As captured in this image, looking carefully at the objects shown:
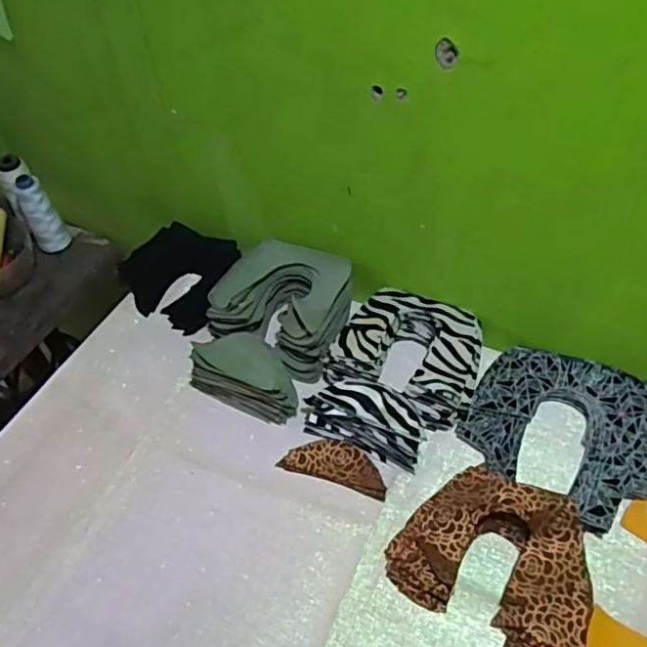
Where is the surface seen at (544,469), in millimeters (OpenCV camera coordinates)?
(232, 153, 623)

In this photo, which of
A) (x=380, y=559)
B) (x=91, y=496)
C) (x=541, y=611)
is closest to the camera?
(x=541, y=611)

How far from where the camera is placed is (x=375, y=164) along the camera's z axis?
0.627 meters

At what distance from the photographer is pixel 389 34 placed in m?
0.535

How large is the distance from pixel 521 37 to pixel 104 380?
559mm

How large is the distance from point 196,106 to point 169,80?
43mm

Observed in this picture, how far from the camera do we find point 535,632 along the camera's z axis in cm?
50.5

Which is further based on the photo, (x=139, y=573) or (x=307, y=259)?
(x=307, y=259)

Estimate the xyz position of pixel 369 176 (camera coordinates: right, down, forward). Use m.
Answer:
(0.049, -0.154, 0.641)

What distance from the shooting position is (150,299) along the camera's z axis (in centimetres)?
80.1

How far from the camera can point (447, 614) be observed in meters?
0.537

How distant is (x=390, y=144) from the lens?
23.70 inches

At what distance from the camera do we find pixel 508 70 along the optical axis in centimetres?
50.1

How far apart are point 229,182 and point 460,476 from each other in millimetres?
442

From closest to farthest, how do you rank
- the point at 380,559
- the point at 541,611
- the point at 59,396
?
the point at 541,611, the point at 380,559, the point at 59,396

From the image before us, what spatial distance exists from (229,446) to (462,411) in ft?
0.858

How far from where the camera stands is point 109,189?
91.1 cm

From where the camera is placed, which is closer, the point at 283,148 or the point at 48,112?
the point at 283,148

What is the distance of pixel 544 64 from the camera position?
18.99 inches

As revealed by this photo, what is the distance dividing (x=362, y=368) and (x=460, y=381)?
0.109 metres

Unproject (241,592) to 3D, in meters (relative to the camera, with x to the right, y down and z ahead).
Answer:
(-0.078, 0.257, 0.563)

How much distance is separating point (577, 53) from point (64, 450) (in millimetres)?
624

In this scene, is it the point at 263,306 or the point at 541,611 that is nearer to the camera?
the point at 541,611
